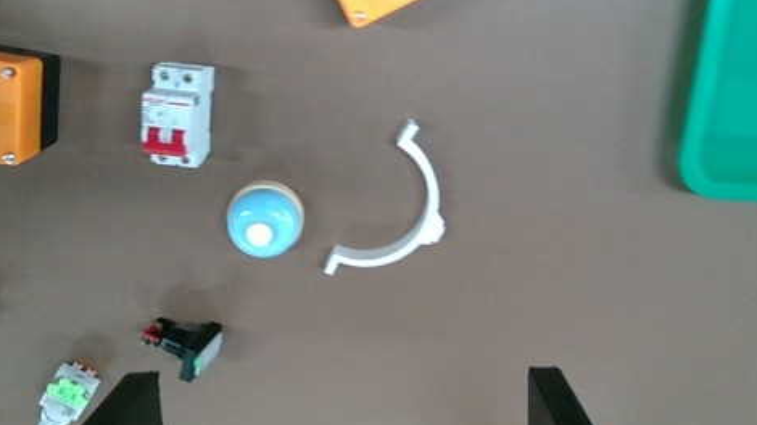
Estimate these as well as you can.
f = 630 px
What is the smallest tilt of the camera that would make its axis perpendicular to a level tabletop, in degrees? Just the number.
21

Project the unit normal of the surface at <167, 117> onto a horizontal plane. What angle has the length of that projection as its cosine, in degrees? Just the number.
86

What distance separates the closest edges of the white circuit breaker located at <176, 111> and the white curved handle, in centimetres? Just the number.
13.1

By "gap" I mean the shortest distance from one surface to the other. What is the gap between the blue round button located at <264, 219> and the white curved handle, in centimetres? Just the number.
3.4

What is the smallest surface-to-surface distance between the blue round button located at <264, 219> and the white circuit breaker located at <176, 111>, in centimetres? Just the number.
4.1

